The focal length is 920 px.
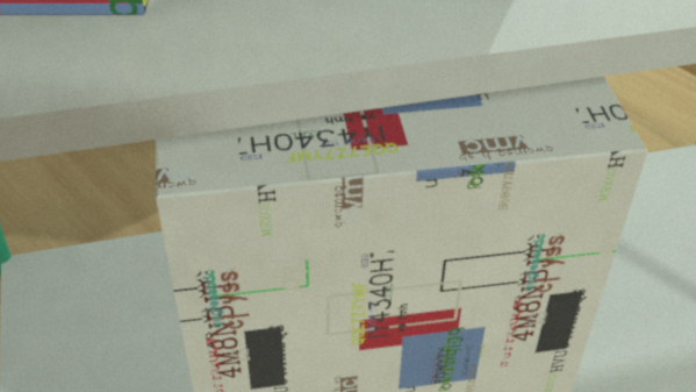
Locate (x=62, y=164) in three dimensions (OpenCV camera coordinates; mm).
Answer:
(-196, -21, 638)

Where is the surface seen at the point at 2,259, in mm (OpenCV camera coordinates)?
(-206, 38, 554)

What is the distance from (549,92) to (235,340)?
14.9cm

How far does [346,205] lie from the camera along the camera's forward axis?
307 millimetres

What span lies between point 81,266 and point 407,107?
0.985 feet

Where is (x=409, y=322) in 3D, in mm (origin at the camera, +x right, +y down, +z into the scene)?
(24, 50, 357)

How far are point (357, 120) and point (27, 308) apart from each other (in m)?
0.296

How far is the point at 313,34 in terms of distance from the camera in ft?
0.748

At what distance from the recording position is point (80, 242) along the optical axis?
58.5 centimetres

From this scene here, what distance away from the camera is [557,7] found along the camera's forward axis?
9.39 inches

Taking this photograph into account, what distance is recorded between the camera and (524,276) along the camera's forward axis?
348 mm

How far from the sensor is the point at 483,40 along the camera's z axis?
227 mm

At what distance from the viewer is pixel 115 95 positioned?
209 millimetres

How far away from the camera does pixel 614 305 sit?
53.6cm

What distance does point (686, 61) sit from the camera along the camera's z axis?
0.240 metres
